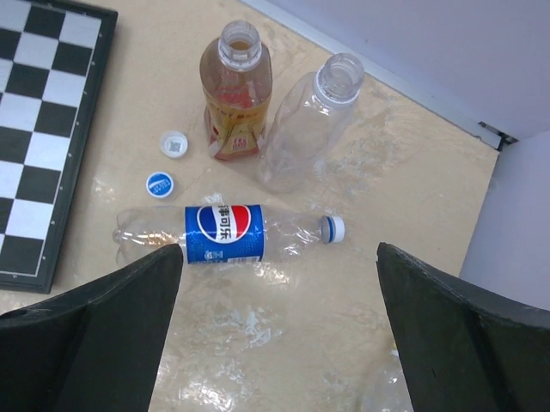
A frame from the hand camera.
> To get the chessboard at column 54, row 42 out of the picture by the longest sideways route, do I slide it left or right?
right
> To get the Pepsi bottle at column 237, row 233 closer to the gripper, should someone slide it right or left in the camera image?
right
> Right or left: which direction should I push the chessboard at column 54, row 42 to close its gap with the photo's centre line?
right
